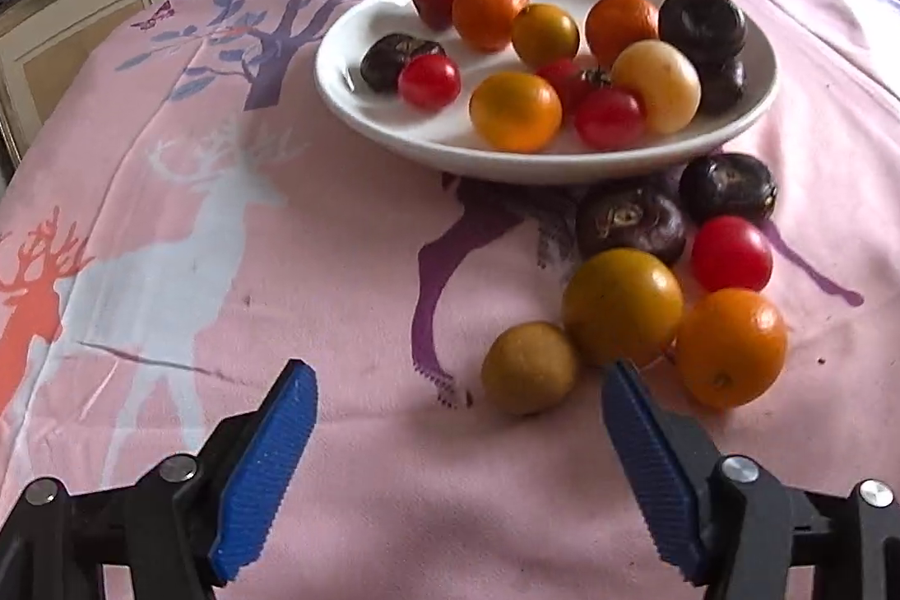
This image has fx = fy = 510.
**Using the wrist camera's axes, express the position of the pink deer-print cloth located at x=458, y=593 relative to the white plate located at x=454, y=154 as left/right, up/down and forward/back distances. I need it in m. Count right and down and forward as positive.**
+0.001, +0.126, -0.073

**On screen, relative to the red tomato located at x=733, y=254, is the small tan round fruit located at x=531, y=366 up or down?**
down

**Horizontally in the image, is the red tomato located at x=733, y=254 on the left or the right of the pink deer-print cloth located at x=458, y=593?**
right

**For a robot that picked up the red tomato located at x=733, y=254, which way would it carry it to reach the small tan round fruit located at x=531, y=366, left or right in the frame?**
left

